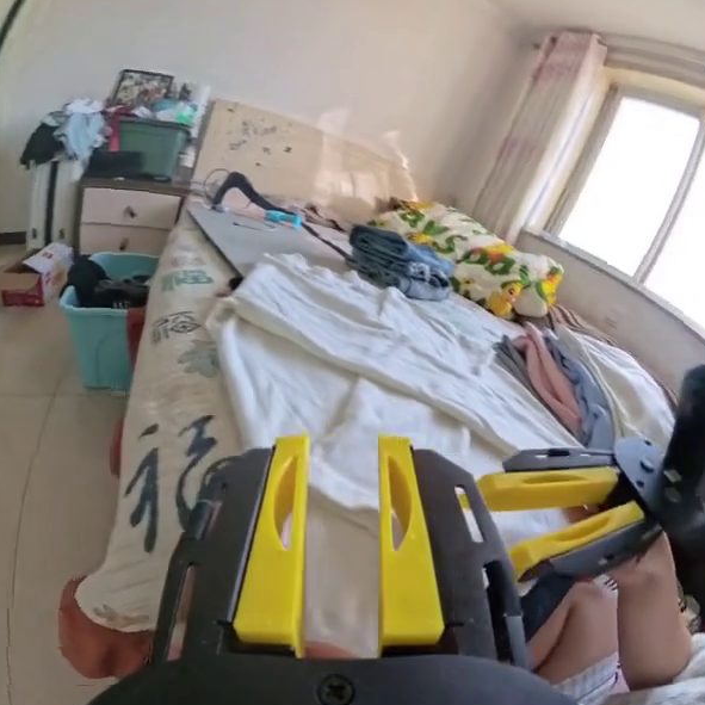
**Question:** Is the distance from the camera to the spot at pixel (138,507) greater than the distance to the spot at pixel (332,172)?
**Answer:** no

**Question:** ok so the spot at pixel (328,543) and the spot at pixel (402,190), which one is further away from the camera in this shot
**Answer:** the spot at pixel (402,190)

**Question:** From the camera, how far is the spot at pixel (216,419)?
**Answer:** about 318 millimetres

